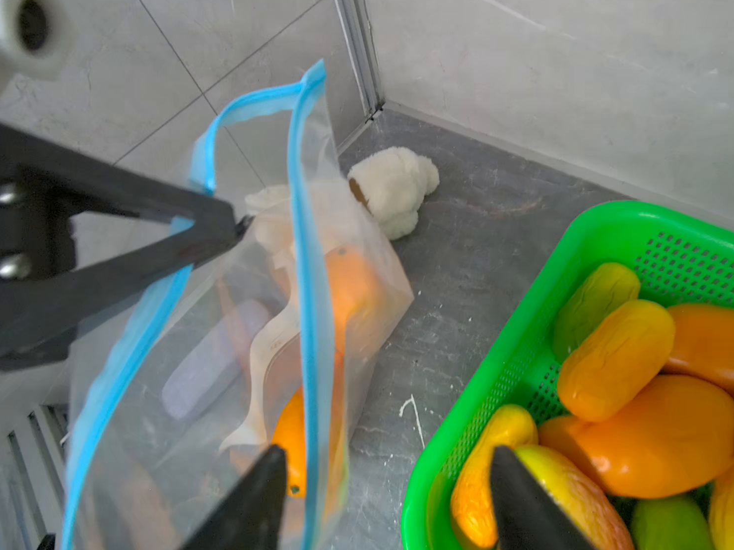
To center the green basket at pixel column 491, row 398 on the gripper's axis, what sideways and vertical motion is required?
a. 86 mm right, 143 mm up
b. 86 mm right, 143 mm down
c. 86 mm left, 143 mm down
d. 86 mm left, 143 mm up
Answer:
b
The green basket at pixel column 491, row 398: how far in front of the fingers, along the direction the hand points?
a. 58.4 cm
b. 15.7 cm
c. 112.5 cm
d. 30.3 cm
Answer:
b
